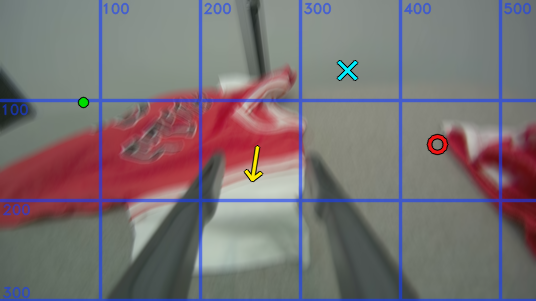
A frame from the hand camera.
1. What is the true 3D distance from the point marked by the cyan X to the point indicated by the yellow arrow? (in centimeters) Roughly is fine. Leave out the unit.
57
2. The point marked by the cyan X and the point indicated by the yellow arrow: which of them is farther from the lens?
point marked by the cyan X
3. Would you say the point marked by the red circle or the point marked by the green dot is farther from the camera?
point marked by the green dot
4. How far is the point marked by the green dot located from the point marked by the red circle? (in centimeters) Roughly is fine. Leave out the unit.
111
